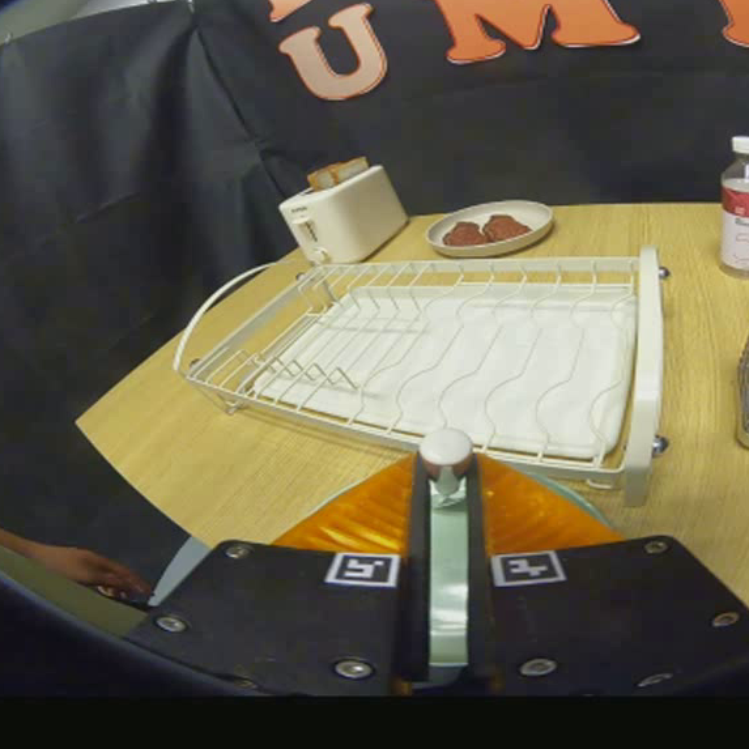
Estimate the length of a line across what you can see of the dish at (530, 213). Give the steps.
Real span ~ 19.8 cm
Edge pixels: (429, 242), (552, 217)
Apparent span = sqrt((552 - 429)**2 + (242 - 217)**2) = 126 px
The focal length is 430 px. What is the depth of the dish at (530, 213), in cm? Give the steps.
Depth = focal length * real span / apparent span = 430 * 19.8 / 126 = 67.6 cm
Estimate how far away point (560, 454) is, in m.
0.284
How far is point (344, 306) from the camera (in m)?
0.566
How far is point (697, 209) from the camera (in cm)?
54.5
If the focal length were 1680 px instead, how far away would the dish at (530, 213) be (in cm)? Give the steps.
Depth = focal length * real span / apparent span = 1680 * 19.8 / 126 = 264.0 cm
